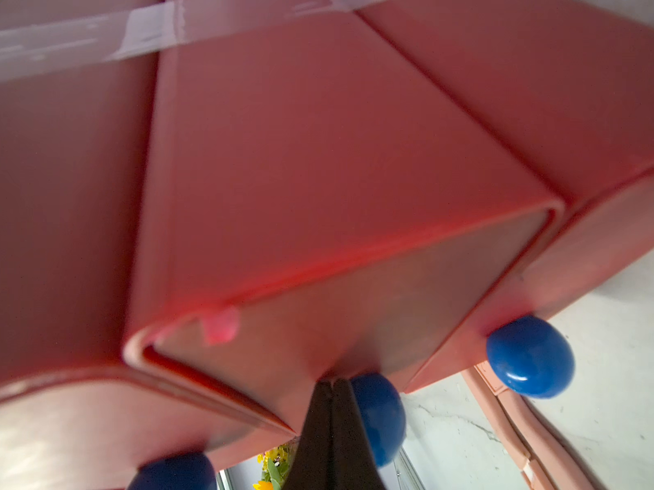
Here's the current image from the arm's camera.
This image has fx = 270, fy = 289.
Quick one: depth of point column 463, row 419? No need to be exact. 11 in
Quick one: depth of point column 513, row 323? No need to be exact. 4 in
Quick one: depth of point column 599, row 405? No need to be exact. 5 in
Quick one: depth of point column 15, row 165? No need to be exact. 2 in
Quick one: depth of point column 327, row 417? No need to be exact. 3 in
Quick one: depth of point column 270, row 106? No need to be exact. 2 in
